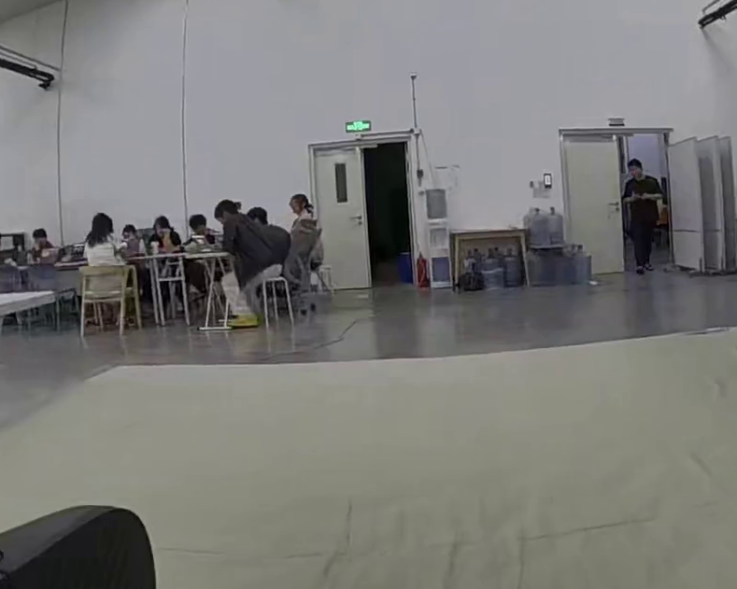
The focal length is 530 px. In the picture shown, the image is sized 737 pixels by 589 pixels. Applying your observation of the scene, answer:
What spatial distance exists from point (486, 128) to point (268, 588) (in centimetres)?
733.9

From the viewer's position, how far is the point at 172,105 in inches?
296.21

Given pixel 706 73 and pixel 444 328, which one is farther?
pixel 706 73

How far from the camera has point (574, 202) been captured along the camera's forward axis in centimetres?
712.2

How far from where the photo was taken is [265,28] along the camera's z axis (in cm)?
722.7

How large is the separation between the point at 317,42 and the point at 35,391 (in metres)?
6.056

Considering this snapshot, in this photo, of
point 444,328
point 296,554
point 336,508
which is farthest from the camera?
point 444,328

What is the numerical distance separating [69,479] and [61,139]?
8.884 meters

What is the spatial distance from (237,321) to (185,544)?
462.2cm

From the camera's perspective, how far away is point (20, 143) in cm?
785.4

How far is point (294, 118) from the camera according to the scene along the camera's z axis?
7.376 metres

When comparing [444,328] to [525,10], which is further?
[525,10]

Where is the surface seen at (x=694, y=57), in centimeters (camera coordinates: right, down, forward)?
(492.5, -367.6, 655.1)

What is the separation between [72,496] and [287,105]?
7.354 m

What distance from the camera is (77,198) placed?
786.1 cm

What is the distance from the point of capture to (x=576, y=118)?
6.936 m

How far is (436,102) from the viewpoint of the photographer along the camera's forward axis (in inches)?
280.92

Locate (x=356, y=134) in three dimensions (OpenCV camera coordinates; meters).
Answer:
(-0.210, -2.252, 7.319)

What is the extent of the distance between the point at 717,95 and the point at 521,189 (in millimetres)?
3606

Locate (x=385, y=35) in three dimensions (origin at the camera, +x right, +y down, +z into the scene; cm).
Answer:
(14.7, -372.9, 706.7)

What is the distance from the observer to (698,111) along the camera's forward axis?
21.902ft

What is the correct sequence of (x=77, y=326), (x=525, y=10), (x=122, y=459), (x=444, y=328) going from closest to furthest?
(x=122, y=459) → (x=444, y=328) → (x=77, y=326) → (x=525, y=10)

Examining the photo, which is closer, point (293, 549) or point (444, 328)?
point (293, 549)
